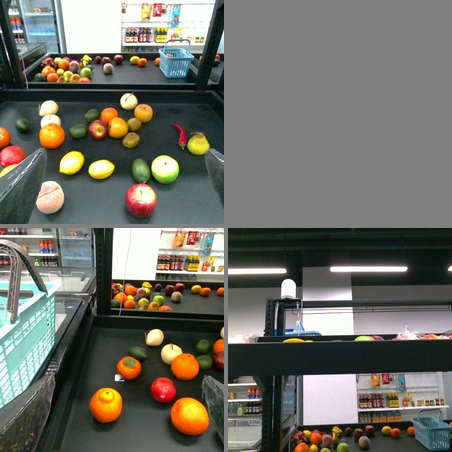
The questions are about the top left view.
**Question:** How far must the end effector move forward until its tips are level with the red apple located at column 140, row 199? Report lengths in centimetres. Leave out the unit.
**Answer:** 22.1

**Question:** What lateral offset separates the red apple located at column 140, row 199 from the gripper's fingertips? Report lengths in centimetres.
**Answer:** right: 7.1

